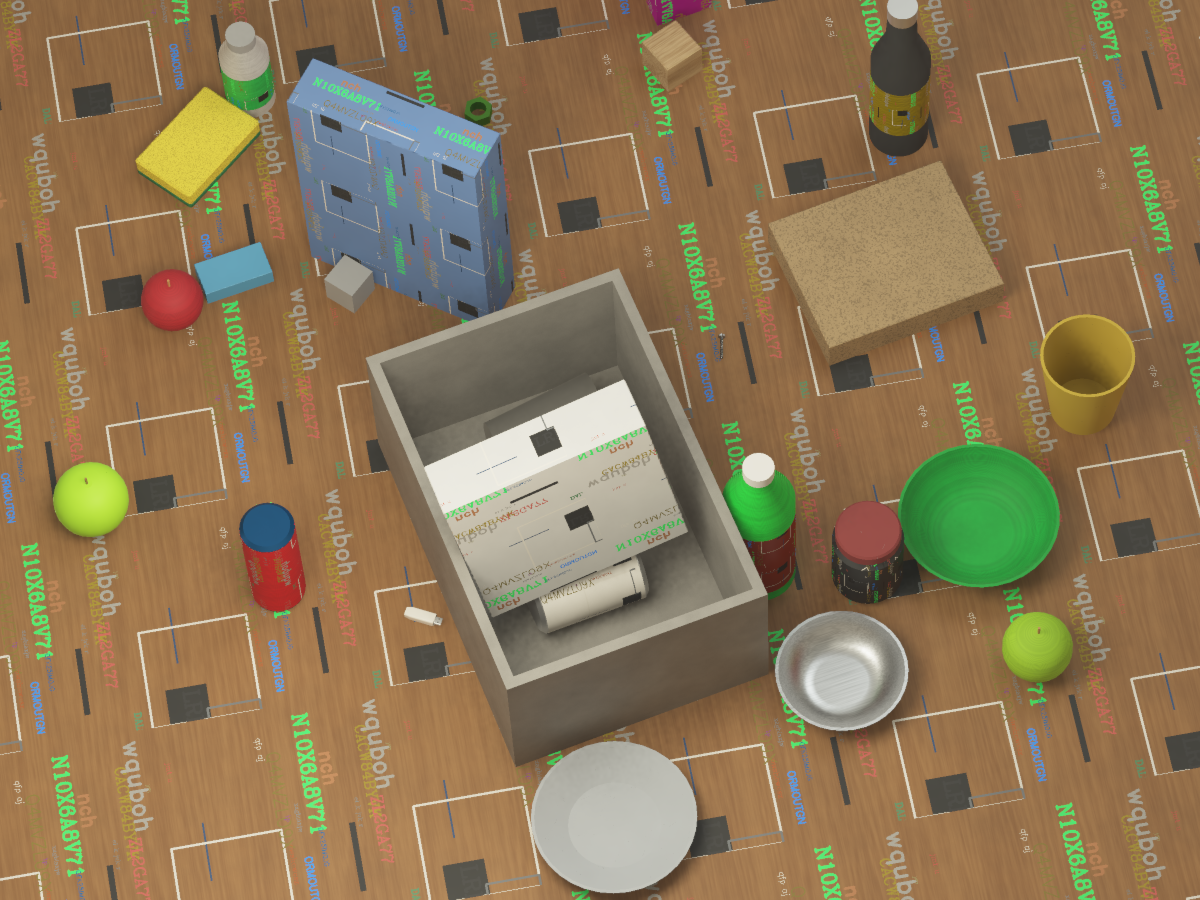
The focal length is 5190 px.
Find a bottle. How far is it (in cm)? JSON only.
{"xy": [765, 520], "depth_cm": 488.1}
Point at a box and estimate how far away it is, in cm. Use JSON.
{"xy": [885, 262], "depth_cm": 514.8}
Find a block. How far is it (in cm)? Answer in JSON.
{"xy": [349, 284], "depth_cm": 515.9}
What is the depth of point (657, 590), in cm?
502.2
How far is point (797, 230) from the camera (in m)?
5.169
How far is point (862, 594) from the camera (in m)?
4.987
